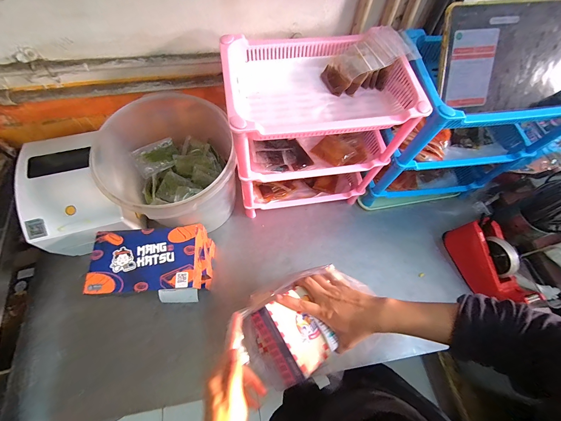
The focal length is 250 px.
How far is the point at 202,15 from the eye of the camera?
1.439 feet

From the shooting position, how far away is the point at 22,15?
395 mm

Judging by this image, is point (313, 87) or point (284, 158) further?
point (284, 158)

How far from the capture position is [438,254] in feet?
2.112

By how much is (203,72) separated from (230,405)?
1.850 feet

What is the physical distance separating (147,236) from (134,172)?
189 millimetres

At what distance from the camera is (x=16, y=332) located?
500 millimetres

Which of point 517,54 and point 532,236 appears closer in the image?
point 517,54

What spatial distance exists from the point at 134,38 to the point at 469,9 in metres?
0.547

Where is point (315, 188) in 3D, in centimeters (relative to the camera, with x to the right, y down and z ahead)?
(9.3, -5.8, 66.9)

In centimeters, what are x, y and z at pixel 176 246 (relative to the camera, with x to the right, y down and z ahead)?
(-18.8, 6.4, 45.6)

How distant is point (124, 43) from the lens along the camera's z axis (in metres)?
0.451

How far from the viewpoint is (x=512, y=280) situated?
55.1cm

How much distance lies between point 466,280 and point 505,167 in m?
0.292

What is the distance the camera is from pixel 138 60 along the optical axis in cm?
47.0

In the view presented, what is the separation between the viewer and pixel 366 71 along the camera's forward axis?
1.379 ft

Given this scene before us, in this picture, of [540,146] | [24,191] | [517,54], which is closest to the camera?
[517,54]

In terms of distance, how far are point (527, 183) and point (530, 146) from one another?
0.097 meters

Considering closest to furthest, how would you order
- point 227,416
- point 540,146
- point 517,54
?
point 227,416, point 517,54, point 540,146

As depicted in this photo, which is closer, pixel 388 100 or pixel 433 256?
pixel 388 100

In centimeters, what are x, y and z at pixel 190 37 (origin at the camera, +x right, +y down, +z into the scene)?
(-16.6, -31.9, 46.7)

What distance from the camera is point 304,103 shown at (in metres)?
0.448

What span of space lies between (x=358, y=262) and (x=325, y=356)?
299 millimetres
